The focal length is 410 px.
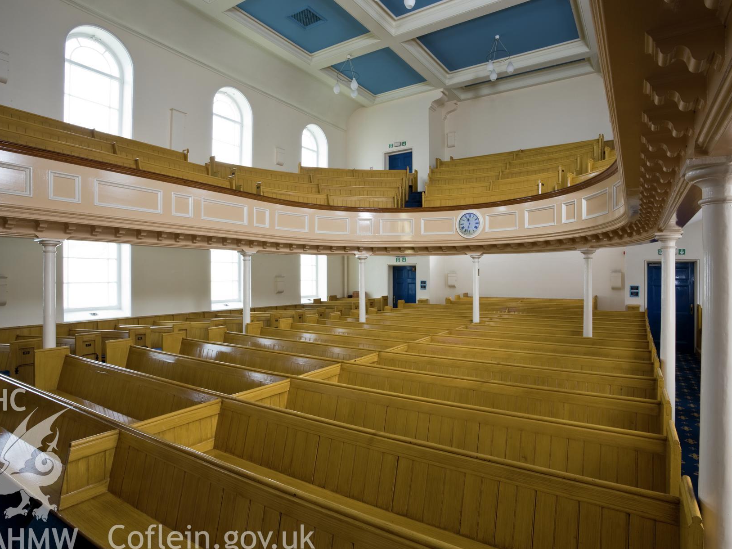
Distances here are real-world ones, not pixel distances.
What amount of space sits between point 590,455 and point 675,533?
0.89m

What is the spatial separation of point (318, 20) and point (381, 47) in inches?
79.8

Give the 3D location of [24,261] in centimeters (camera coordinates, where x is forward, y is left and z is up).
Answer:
(861, 694, 26)

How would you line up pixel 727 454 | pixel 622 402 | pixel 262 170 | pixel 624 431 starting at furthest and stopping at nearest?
pixel 262 170, pixel 622 402, pixel 624 431, pixel 727 454

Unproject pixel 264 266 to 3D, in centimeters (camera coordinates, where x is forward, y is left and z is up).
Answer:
(1373, 332, 26)

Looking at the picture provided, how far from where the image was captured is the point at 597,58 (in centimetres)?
1376

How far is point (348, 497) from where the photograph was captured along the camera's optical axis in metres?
2.77

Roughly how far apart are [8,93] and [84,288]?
416cm

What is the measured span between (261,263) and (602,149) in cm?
1087

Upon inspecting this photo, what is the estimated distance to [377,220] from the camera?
9.84 metres

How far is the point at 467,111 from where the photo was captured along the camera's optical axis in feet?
53.3

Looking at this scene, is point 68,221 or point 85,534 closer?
point 85,534

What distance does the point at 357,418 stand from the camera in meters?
3.73

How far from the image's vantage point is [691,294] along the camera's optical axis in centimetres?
1138

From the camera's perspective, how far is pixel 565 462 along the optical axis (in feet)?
9.37

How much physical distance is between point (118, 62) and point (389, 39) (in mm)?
7236

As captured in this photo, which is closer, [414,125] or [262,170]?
[262,170]

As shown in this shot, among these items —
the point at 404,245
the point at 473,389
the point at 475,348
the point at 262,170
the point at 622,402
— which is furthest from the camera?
the point at 262,170

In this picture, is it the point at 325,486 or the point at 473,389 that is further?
the point at 473,389

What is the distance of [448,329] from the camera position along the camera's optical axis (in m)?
7.79

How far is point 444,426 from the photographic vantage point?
3.33 meters

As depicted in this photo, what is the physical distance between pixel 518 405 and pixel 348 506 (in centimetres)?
190

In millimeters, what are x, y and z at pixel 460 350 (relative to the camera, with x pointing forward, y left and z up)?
(5780, -1321, -1067)
